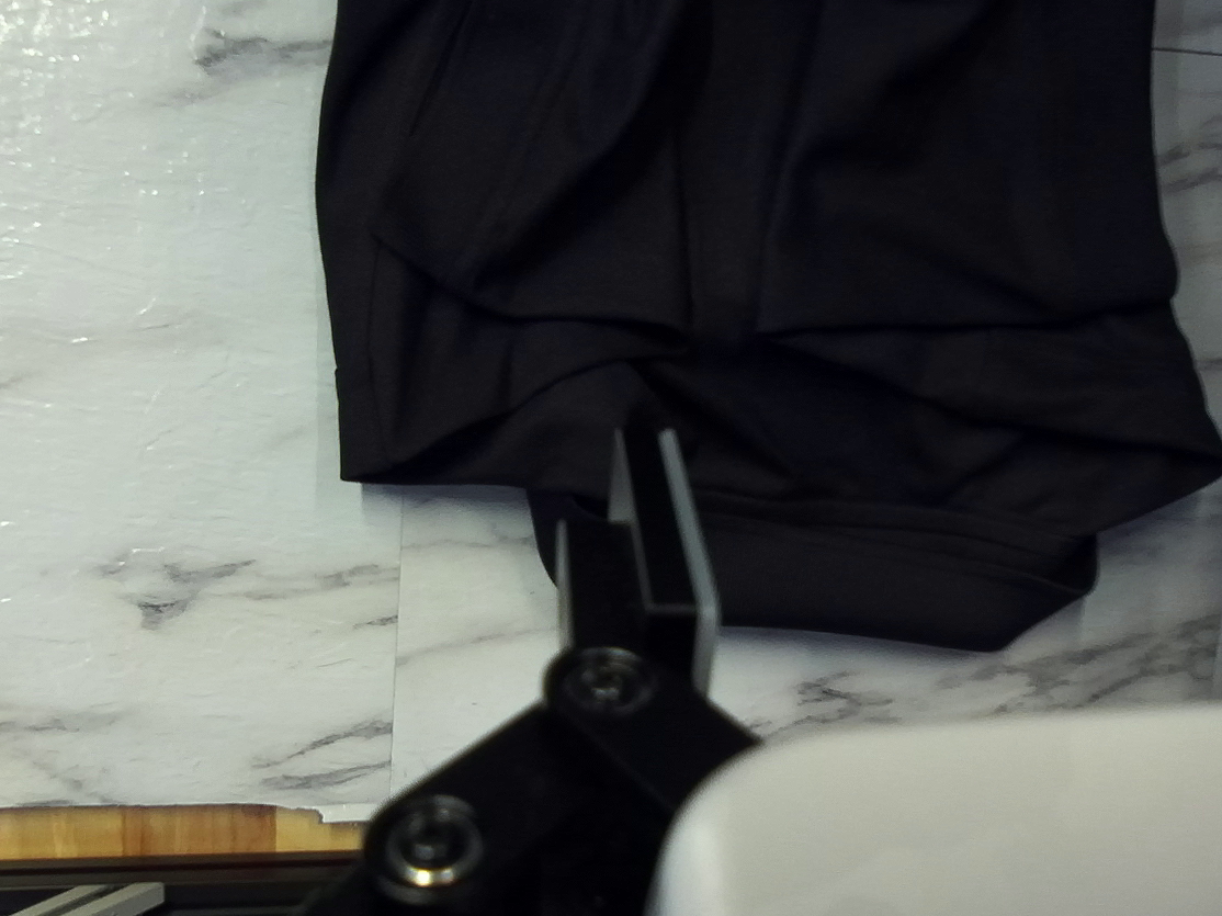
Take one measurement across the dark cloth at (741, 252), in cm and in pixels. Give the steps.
True size: about 27.8 cm
Opposite edges: (324, 252), (1172, 252)
Size in pixels = 1172 - 324 = 848 px
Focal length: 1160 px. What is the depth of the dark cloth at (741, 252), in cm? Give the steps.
Distance = focal length * true size / size in pixels = 1160 * 27.8 / 848 = 38.0 cm
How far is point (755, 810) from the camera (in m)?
0.07
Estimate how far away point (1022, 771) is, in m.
0.08
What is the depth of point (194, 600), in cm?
37.8
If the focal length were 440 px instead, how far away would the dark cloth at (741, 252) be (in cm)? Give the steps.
Distance = focal length * true size / size in pixels = 440 * 27.8 / 848 = 14.4 cm
